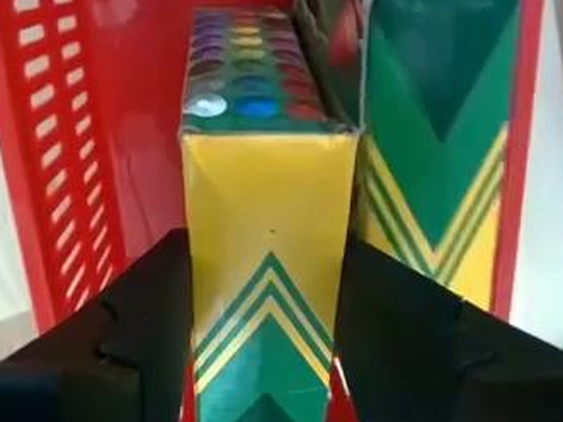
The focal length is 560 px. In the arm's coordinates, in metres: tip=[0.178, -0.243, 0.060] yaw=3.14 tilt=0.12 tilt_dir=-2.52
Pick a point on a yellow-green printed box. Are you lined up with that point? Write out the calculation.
Yellow-green printed box: pixel (262, 208)
Spot straight below the gripper: (260, 251)
Gap right in the image ≈ -0.004 m
Gap up in the image ≈ 0.017 m
Image right, in the arm's axes = (cos(yaw), sin(yaw)) = (cos(3.14), sin(3.14)) = (-1.000, 0.002)
Image up, in the arm's axes = (-sin(yaw), cos(yaw)) = (-0.002, -1.000)
Move = gap right × image right + gap up × image up = -0.004 × (-1.000, 0.002) + 0.017 × (-0.002, -1.000) = (0.004, -0.017) m
Goal = tip + move = (0.178, -0.243) + (0.004, -0.017) = (0.182, -0.260) m
Distance to move = √(0.004² + (-0.017)²) = 0.017 m
Lined up (within 0.02 m)? 0.017 < 0.02, so yes
